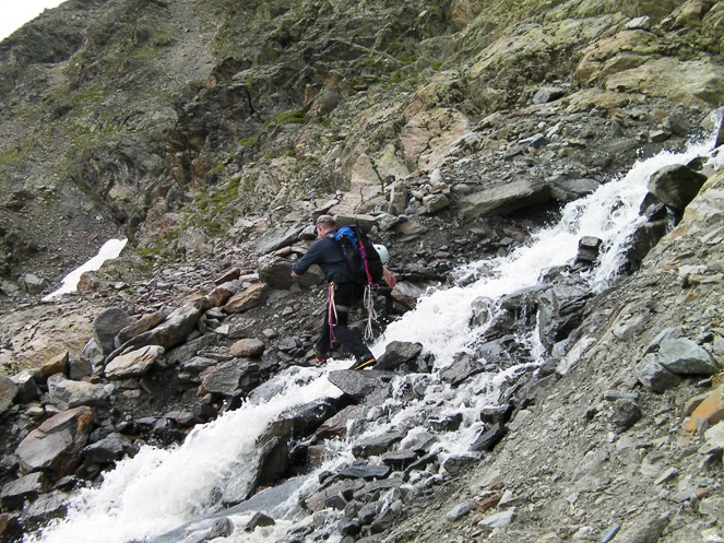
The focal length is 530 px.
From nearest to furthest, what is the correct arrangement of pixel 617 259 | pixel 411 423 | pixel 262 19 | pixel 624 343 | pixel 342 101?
pixel 624 343
pixel 411 423
pixel 617 259
pixel 342 101
pixel 262 19

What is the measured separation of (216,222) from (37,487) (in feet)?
50.3

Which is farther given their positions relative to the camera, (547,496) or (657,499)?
(547,496)

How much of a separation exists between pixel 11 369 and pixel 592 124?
54.6 ft

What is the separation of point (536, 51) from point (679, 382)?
1709cm

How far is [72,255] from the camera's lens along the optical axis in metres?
43.9

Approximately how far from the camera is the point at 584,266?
9.48 meters

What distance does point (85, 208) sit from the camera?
157ft

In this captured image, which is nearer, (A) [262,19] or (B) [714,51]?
(B) [714,51]

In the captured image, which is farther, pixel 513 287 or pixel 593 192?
pixel 593 192

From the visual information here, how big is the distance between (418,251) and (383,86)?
16.1 m

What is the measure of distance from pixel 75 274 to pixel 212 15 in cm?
4273

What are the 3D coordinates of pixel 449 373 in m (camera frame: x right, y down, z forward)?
(1.34, 1.56, 8.12)

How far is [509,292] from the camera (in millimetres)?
9953

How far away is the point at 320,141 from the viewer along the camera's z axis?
24804mm

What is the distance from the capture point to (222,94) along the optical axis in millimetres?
35514

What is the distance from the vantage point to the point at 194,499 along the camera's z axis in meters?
8.01

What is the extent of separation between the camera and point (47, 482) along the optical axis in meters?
9.59

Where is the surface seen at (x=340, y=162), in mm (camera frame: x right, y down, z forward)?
(-881, -4355, 21143)

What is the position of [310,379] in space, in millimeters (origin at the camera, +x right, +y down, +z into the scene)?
(-981, 2063, 10005)

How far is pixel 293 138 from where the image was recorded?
27167mm

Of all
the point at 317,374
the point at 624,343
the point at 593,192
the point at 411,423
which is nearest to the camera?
the point at 624,343

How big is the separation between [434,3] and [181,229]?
19314mm
